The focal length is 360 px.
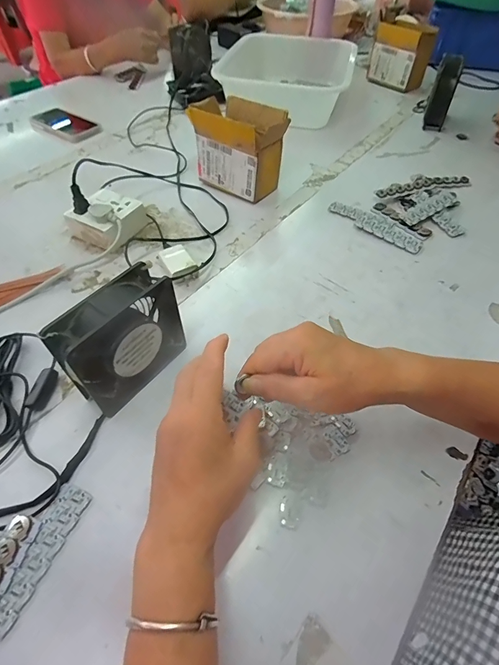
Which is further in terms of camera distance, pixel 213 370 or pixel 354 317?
pixel 354 317

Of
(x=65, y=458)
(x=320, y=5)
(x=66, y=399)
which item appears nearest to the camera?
(x=65, y=458)

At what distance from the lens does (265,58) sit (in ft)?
3.11

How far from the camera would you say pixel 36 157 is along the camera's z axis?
0.71m

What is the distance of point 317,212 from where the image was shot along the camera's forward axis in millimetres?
604

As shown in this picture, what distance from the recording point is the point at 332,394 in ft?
0.88

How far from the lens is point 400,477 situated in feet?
1.11

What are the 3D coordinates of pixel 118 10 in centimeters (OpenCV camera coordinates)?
(-39.1, -95.7, 106.3)

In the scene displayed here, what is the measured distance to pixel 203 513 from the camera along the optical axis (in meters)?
0.23

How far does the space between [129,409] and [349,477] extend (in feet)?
0.76

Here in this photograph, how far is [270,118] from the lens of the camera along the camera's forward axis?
23.05 inches

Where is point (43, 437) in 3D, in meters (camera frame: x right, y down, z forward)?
(-0.209, 0.107, 0.362)

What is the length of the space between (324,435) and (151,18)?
1397 mm

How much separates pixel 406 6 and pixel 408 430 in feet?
4.58

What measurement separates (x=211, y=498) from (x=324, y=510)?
0.439 ft

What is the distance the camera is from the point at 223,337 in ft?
0.95

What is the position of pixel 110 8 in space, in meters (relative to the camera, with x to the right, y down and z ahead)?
(-0.409, -0.950, 1.049)

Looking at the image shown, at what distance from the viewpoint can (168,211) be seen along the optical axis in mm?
614

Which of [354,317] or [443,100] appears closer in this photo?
[354,317]

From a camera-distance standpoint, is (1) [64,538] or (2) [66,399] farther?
(2) [66,399]

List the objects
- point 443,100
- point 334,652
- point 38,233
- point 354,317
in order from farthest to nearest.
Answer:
1. point 443,100
2. point 38,233
3. point 354,317
4. point 334,652

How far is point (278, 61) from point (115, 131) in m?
0.49

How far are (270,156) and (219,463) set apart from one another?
19.86 inches
